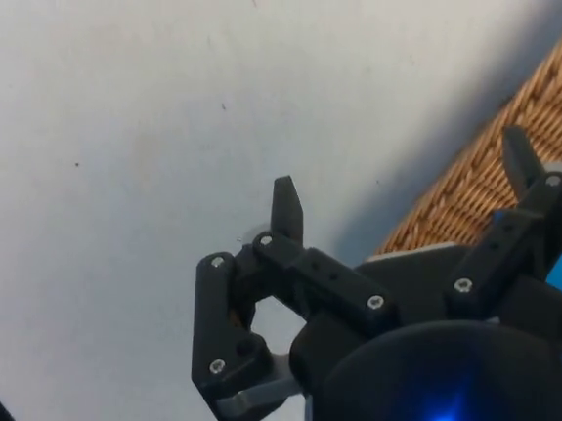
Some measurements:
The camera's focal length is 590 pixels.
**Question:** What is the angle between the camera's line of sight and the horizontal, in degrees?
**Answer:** 56

